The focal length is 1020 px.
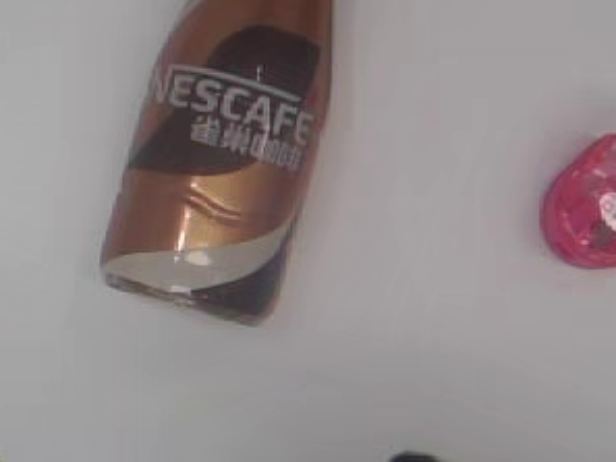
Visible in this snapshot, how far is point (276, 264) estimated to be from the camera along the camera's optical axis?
0.998 ft

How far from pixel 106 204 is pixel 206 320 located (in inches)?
2.09

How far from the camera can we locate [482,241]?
350 millimetres

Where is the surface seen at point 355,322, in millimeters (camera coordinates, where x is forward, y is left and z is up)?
(347, -16, -31)

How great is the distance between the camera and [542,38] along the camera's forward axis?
355 mm

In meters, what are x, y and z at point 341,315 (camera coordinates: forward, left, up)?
(0.347, -0.011, -0.029)

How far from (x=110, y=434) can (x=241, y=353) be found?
53mm

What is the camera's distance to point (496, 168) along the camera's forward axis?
35.2 centimetres

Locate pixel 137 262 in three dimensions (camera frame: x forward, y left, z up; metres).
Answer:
(0.292, 0.049, -0.009)

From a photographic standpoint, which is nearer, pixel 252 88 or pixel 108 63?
pixel 252 88

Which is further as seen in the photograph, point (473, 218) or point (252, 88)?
point (473, 218)

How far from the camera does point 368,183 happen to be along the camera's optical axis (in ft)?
1.150

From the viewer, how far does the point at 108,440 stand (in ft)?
1.124

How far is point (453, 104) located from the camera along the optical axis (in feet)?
1.158

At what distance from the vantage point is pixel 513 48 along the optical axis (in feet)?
1.163

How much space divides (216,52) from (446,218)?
0.334ft

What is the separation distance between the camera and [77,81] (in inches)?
13.78

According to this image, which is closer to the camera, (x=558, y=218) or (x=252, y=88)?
(x=252, y=88)

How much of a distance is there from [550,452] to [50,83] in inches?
8.22

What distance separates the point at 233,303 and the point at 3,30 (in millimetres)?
137

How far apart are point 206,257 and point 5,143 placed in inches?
4.08
